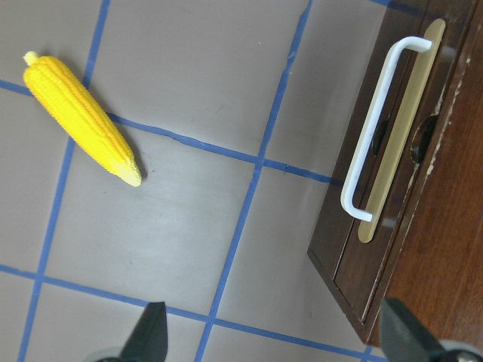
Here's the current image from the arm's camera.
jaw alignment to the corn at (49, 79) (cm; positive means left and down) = [+24, -15]
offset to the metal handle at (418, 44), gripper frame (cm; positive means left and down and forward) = [-14, -16, +16]
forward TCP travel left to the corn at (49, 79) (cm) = 26
